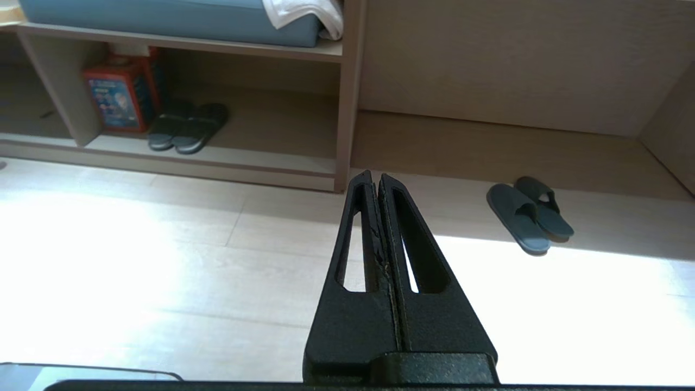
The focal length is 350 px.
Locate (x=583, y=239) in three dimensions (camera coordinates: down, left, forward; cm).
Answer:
(12.8, -68.6, 101.6)

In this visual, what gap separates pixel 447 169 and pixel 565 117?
608mm

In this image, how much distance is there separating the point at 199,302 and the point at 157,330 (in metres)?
0.10

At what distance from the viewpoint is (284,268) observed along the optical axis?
0.88 m

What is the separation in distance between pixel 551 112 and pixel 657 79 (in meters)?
0.35

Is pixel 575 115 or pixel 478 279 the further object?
pixel 575 115

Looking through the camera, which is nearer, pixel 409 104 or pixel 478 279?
pixel 478 279

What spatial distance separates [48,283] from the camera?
809 millimetres

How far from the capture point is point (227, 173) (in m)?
1.09

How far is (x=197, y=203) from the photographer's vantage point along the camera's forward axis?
3.388 ft

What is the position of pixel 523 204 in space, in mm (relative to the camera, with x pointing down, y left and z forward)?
(24, -500, 1006)

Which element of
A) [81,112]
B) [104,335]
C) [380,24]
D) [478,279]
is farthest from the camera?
[380,24]

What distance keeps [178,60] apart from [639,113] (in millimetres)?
1822

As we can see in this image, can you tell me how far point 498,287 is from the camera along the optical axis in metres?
0.88

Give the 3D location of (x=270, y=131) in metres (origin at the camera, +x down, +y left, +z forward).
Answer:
(-0.219, 0.268, 1.191)

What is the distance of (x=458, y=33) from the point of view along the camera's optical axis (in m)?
1.25

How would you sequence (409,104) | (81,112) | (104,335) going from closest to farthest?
(104,335)
(81,112)
(409,104)

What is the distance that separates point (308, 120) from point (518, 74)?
80.9 centimetres

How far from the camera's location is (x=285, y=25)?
80.3cm

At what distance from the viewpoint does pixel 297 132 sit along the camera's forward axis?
120.0cm

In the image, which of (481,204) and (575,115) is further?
(575,115)

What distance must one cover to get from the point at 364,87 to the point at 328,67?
175mm

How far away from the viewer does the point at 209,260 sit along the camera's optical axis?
0.89 meters
